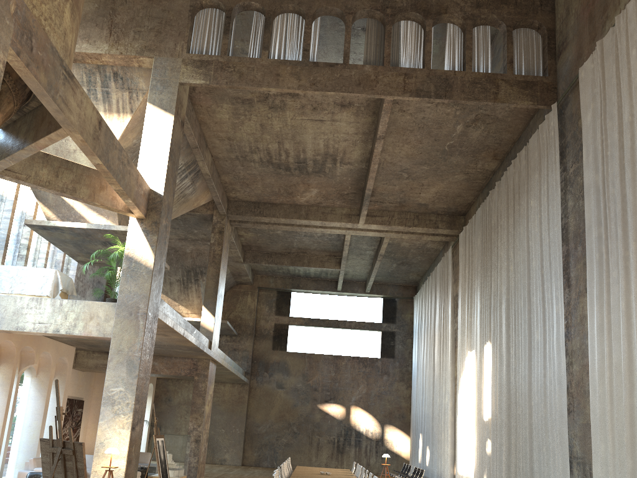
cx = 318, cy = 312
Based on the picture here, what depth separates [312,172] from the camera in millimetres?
16375

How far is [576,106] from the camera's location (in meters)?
10.5

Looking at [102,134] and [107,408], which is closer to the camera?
[102,134]

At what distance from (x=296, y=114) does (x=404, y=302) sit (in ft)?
51.9

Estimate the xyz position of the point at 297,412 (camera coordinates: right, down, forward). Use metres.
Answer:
(-1.04, 4.83, 26.61)

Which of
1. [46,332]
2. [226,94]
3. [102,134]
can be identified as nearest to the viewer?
[102,134]

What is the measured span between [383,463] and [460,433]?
33.6 feet

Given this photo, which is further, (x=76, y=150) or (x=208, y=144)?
(x=208, y=144)

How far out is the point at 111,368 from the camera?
1025 centimetres

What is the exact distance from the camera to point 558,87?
11506mm

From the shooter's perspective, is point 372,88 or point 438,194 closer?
point 372,88

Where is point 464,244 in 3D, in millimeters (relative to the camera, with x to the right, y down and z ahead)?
(4715, -2219, 17670)

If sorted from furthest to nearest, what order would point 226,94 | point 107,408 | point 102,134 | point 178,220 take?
point 178,220, point 226,94, point 107,408, point 102,134

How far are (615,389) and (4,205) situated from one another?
45.4 ft

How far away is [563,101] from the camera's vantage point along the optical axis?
36.7 ft

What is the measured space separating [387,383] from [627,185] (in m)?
19.5

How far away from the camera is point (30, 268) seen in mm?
11731

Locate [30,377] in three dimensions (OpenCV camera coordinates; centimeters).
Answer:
(-2658, 594, 5039)

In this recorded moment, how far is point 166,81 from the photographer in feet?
37.9

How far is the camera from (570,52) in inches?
433

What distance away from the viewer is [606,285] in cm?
858

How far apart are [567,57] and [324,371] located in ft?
60.5

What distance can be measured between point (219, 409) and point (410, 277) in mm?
11132
